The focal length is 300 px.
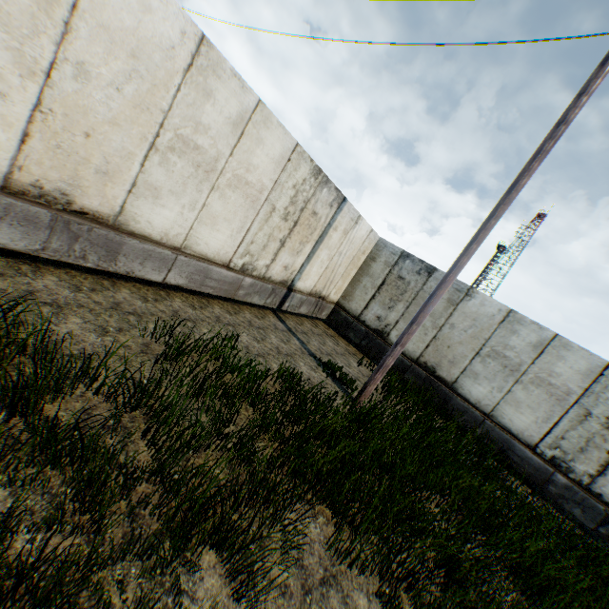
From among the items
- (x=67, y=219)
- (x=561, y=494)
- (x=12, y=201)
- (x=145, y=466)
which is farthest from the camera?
(x=561, y=494)

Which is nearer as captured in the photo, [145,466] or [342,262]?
[145,466]

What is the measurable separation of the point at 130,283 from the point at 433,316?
8496 millimetres

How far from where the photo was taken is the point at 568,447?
7.77m

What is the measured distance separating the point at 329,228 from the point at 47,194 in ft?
20.4

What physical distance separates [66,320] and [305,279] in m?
6.36

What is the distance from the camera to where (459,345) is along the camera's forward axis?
931cm

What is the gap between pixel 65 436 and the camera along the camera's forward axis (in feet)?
7.25

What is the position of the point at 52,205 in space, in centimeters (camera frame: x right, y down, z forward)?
(-325, -129, 394)

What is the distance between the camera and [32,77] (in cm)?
322

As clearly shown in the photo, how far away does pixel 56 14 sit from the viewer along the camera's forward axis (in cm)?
310

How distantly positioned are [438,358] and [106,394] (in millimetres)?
9039

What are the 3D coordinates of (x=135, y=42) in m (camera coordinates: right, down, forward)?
(-2.01, -3.12, 3.62)

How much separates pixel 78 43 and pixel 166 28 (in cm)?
103

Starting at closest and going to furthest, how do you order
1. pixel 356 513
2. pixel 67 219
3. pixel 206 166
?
1. pixel 356 513
2. pixel 67 219
3. pixel 206 166

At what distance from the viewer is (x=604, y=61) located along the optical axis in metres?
4.96

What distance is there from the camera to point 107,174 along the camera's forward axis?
4.16 metres

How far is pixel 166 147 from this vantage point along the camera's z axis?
14.7ft

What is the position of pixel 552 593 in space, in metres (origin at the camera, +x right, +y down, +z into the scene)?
(3.03, 3.53, 3.72)

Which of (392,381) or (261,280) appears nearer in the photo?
(261,280)

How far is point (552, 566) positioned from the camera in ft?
14.2

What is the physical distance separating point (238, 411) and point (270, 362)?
88.4 inches

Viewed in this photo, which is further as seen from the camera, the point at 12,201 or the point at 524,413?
the point at 524,413
